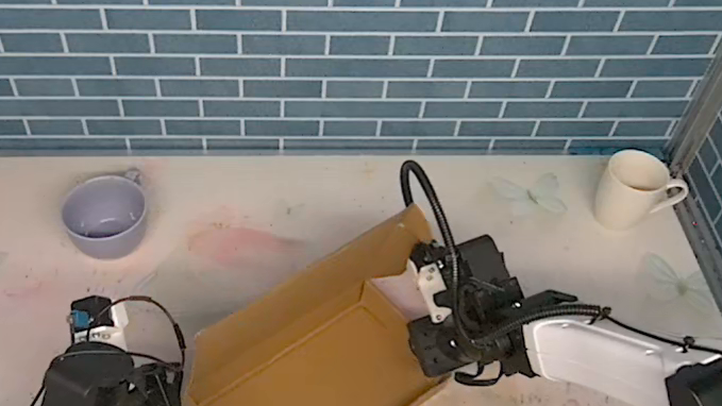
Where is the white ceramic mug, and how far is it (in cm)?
(636, 185), 108.4 cm
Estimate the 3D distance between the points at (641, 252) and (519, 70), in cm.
31.6
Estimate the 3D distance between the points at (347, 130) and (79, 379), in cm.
75.7
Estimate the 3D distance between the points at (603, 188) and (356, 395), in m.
0.48
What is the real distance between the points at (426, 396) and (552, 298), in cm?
26.4
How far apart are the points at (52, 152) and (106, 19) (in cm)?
28.3
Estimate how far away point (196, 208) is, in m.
1.17
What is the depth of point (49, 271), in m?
1.10
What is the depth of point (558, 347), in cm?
66.4
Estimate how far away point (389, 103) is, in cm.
120.7
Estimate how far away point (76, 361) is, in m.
0.62
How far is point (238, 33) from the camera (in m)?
1.11
